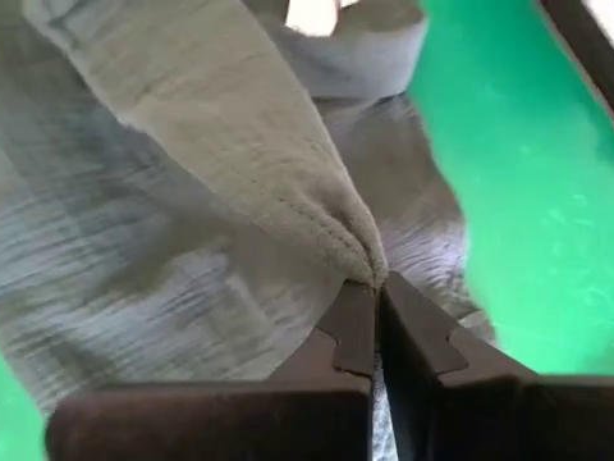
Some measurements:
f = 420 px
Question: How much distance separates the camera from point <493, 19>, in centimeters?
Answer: 32.8

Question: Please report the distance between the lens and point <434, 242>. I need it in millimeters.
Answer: 285

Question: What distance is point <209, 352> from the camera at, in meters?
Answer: 0.251

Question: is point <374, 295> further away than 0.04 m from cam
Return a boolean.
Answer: True

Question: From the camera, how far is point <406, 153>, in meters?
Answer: 0.301

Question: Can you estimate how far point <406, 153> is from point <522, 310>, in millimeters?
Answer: 143

